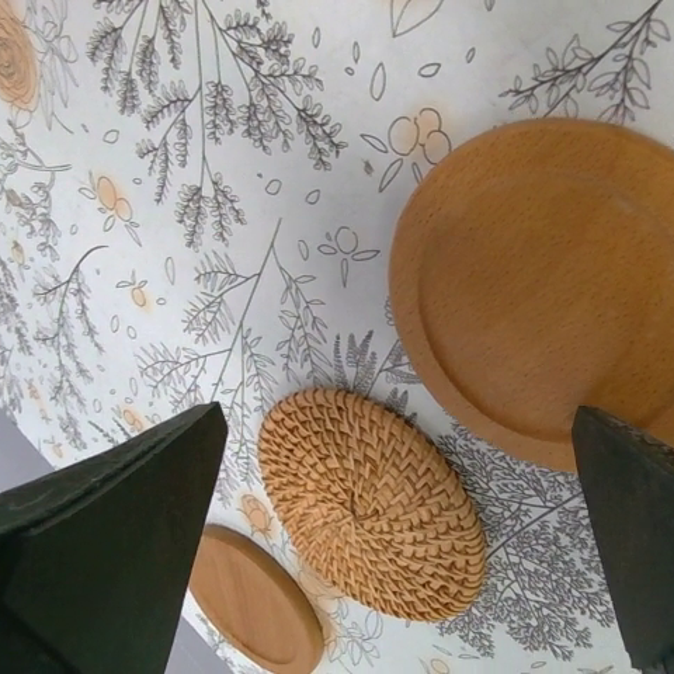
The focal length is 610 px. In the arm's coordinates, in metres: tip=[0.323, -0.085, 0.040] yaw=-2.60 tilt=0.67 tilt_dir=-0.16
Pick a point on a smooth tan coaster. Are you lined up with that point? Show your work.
Smooth tan coaster: pixel (252, 600)
Where the gripper would land if it went straight down: (447, 374)
Offset right in the image: about -0.105 m
Offset up in the image: about -0.160 m
Image right, in the arm's axes = (cos(yaw), sin(yaw)) = (cos(-2.60), sin(-2.60)) = (-0.857, -0.516)
Image up, in the arm's axes = (-sin(yaw), cos(yaw)) = (0.516, -0.857)
Move = offset right * image right + offset up * image up = -0.105 * (-0.857, -0.516) + (-0.160) * (0.516, -0.857) = (0.007, 0.191) m
Target = tip + move = (0.323, -0.085) + (0.007, 0.191) = (0.330, 0.106) m
Distance to move = sqrt(0.007^2 + 0.191^2) = 0.191 m
Lined up (within 0.02 m)? 0.191 >= 0.02, so no
